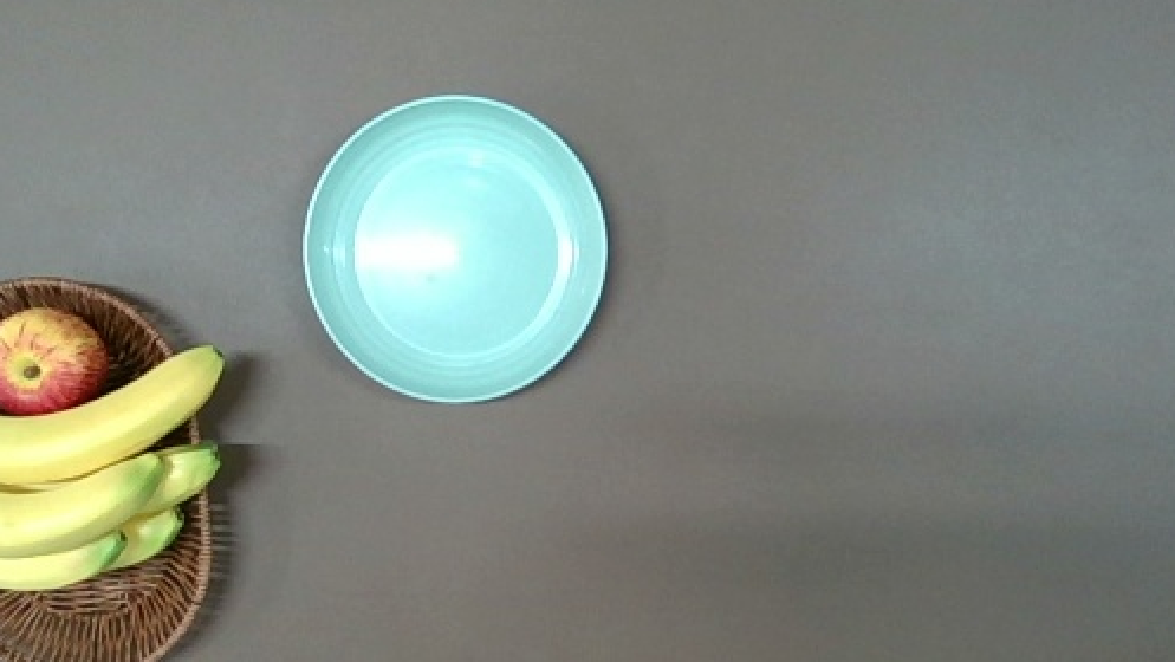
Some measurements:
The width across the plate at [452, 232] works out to 7.8 in.
